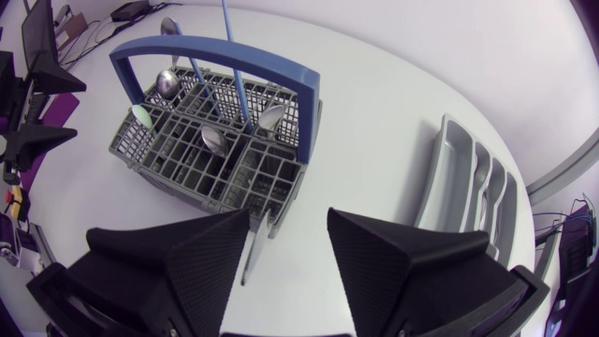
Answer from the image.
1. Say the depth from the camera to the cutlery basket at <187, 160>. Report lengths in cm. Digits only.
18.7
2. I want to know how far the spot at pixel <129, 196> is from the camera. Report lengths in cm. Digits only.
27.3
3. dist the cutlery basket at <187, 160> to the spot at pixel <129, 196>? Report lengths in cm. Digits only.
19.7
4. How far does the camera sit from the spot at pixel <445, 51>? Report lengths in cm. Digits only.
42.5
